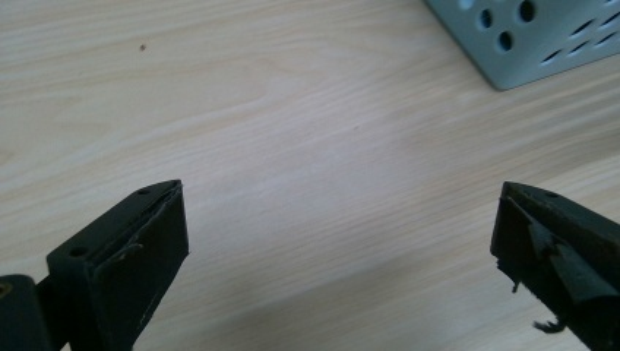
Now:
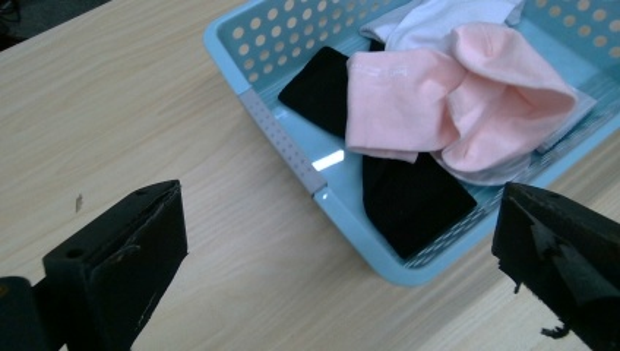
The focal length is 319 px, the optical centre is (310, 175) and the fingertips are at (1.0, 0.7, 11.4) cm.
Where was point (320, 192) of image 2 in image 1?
out of view
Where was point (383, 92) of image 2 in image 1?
out of view
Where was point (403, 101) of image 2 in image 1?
out of view
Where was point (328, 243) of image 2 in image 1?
[423, 42]
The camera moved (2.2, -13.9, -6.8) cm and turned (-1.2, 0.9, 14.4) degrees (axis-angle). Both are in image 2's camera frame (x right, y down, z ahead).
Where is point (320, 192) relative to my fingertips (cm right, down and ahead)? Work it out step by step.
In image 1: out of view, so can't triangulate
Depth ≈ 16.8 cm
Right of the camera = (x - centre x) × depth / focal length = (320 - 310) × 16.8 / 319 = 0.5 cm
Down from the camera = (y - centre y) × depth / focal length = (192 - 175) × 16.8 / 319 = 0.9 cm
From the fingertips = (right, down, depth) - fingertips = (0.5, 0.9, 16.8) - (1.0, 0.7, 11.4) = (-0.5, 0.2, 5.4) cm
Would the fingertips close on that exact spot? no
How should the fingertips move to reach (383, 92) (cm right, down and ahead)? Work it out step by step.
In image 1: out of view, so can't triangulate
Depth ≈ 23.6 cm
Right of the camera = (x - centre x) × depth / focal length = (383 - 310) × 23.6 / 319 = 5.4 cm
Down from the camera = (y - centre y) × depth / focal length = (92 - 175) × 23.6 / 319 = -6.1 cm
From the fingertips = (right, down, depth) - fingertips = (5.4, -6.1, 23.6) - (1.0, 0.7, 11.4) = (4.4, -6.8, 12.2) cm
Would the fingertips close on that exact spot? no
